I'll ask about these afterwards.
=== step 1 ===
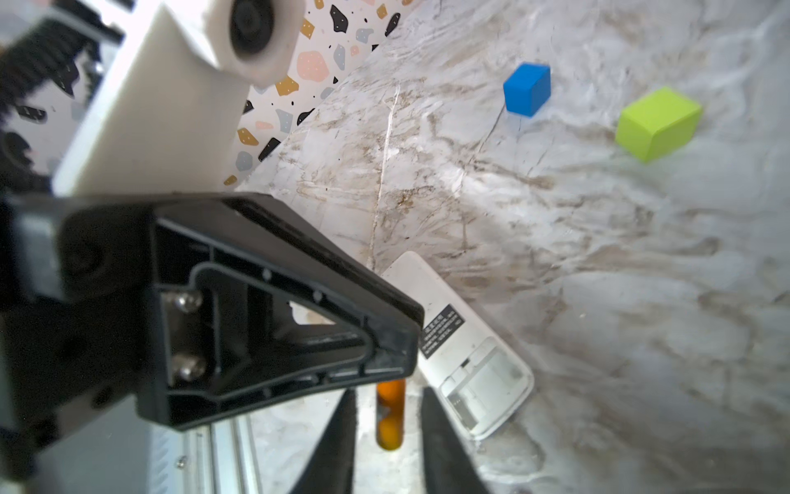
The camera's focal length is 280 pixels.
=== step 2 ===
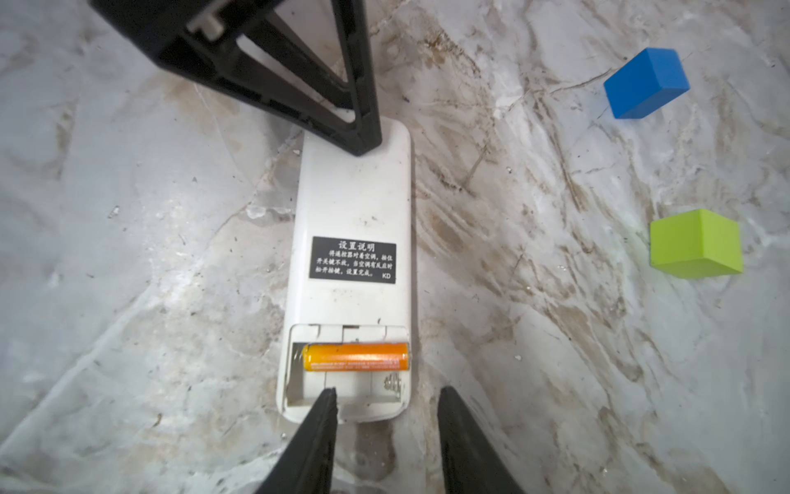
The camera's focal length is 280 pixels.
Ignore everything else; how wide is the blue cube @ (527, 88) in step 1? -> Close to 4.4 centimetres.
